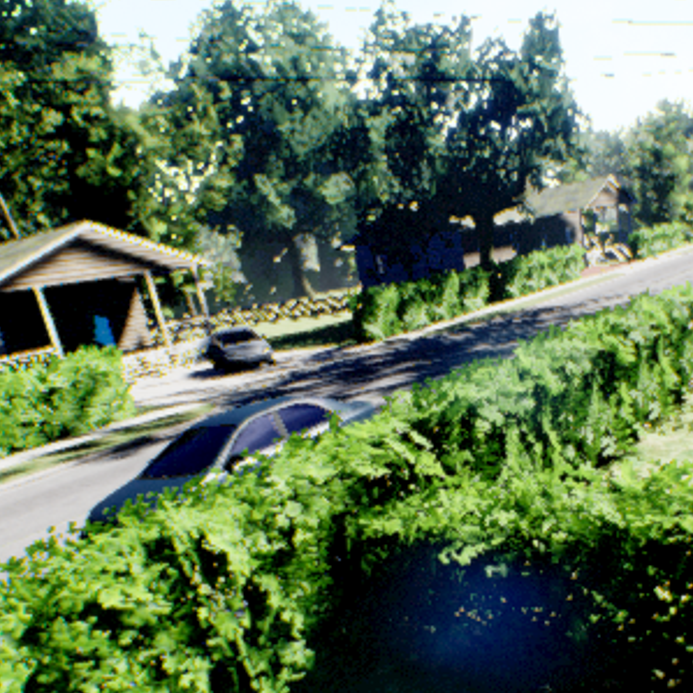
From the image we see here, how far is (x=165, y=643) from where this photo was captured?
16.7 ft

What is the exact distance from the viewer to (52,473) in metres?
18.7

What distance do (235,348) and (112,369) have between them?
7.38m

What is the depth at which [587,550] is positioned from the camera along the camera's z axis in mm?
4784

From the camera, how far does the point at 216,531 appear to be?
5.46 m

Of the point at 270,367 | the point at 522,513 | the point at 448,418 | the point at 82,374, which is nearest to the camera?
the point at 522,513

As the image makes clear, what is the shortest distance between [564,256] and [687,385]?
114 feet

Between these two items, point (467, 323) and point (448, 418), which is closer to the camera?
point (448, 418)

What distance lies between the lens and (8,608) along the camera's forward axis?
4.90m

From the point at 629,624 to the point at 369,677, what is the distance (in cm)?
266

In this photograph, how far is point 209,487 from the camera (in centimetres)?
608

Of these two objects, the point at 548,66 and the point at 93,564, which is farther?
the point at 548,66

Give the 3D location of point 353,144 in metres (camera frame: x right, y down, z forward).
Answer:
(0.81, -9.98, 41.21)

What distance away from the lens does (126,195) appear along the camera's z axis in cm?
6230

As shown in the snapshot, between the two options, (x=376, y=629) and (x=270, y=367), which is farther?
(x=270, y=367)

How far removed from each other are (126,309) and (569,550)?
39.5 metres

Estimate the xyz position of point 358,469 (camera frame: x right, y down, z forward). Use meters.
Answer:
(0.12, 1.06, 6.37)

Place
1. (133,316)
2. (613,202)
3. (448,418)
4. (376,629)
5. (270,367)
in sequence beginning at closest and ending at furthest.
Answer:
(376,629) < (448,418) < (270,367) < (133,316) < (613,202)

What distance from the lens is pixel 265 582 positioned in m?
5.71

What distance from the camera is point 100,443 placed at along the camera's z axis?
2080cm

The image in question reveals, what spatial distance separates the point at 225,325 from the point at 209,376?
31973 millimetres

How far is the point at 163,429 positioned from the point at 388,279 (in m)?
40.8

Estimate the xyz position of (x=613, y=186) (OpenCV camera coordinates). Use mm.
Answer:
(22951, -13522, 63383)
